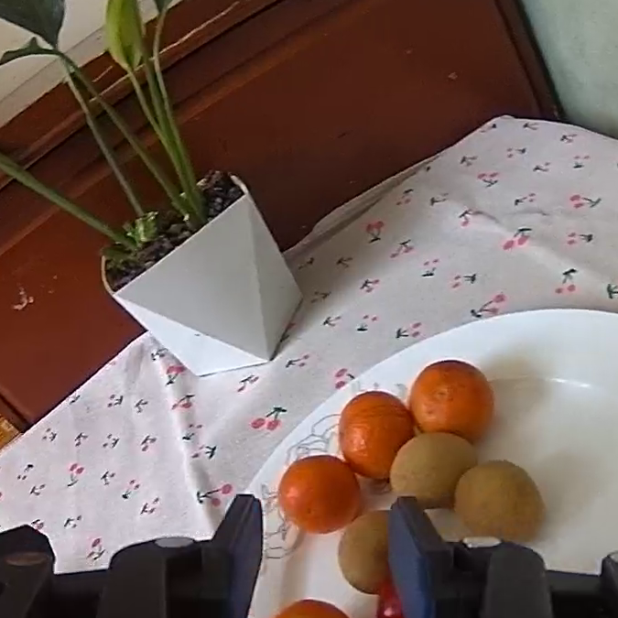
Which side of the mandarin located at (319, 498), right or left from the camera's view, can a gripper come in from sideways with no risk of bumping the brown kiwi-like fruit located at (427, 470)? Left
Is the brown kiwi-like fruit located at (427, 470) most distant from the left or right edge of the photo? Left
